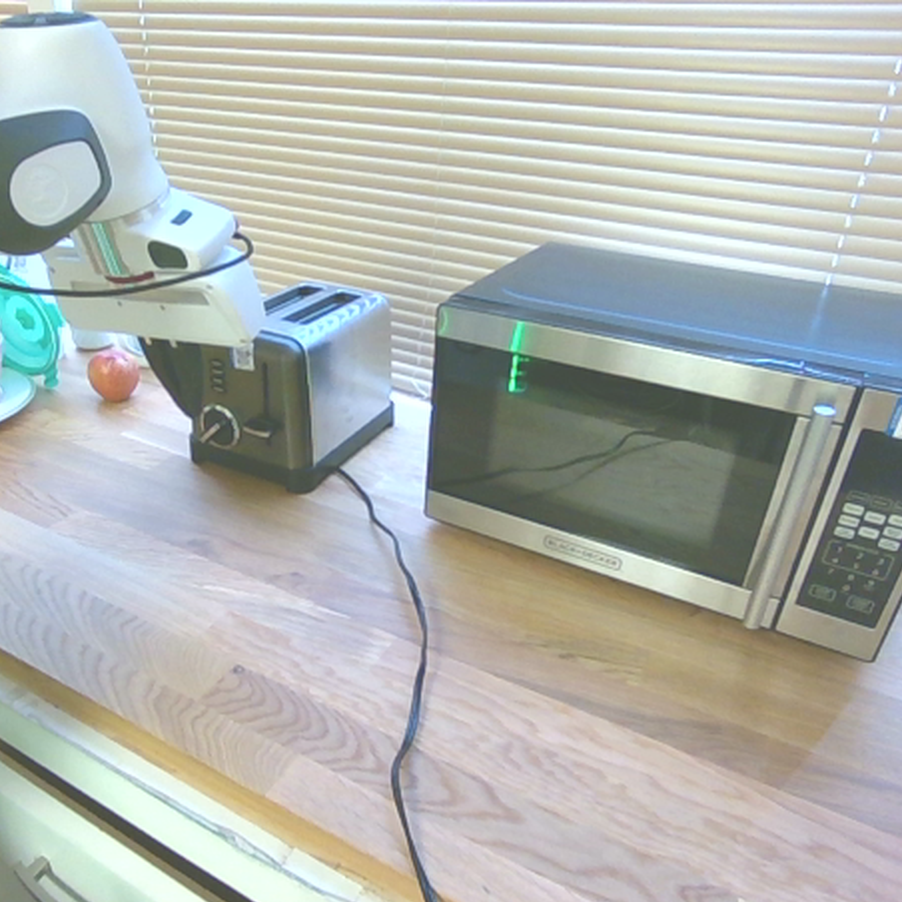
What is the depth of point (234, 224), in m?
0.628
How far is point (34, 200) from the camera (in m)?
0.509
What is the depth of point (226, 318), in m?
0.646
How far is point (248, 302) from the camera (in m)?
0.640
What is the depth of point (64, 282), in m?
0.688
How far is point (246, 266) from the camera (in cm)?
63.7
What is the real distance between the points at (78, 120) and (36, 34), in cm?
5.6
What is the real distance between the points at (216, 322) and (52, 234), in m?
0.156
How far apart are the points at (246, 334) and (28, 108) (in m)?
0.222
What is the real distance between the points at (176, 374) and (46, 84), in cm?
27.0
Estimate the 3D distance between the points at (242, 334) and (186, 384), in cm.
10.8
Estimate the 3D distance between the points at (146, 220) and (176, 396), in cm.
19.1
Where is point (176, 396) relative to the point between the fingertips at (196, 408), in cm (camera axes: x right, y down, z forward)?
-1.5, -1.0, -2.0
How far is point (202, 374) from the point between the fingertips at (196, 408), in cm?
4.2
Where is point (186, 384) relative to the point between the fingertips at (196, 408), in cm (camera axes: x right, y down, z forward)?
-0.2, -1.9, -3.7
